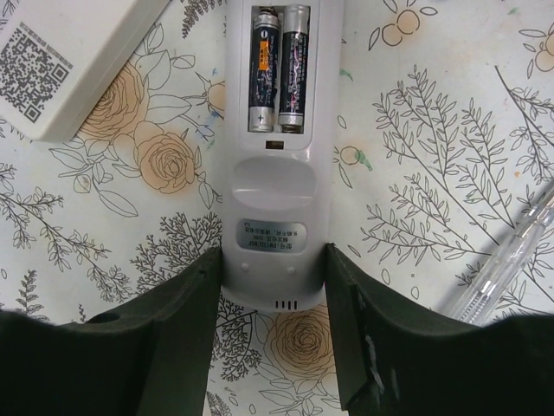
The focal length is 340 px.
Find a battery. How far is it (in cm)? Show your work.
Position in the image: (264, 48)
Edges: (250, 69), (277, 70)
Span in the image = √((277 − 250)² + (70 − 69)²) = 27 px
Physical span ≈ 1.0 cm
Depth = focal length × physical span / span in the image = 340 × 1.0 / 27 = 12.6 cm
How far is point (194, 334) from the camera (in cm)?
9.7
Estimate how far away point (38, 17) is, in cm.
12.6
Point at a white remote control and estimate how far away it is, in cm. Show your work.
Position in the image: (283, 43)
Edges: (222, 152), (331, 156)
Span in the image = √((331 − 222)² + (156 − 152)²) = 109 px
Physical span ≈ 4.3 cm
Depth = focal length × physical span / span in the image = 340 × 4.3 / 109 = 13.4 cm
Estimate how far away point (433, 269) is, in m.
0.153
